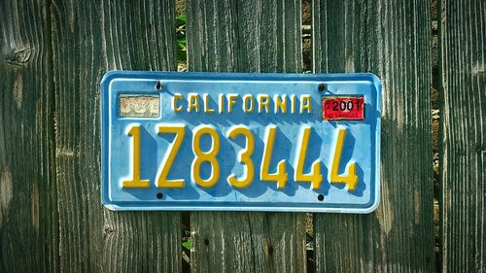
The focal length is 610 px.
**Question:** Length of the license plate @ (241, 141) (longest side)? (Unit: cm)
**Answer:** 30.4 centimeters.

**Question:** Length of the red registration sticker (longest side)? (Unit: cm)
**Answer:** 4.5 centimeters.

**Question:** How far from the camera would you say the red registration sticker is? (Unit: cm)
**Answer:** 66.9 centimeters.

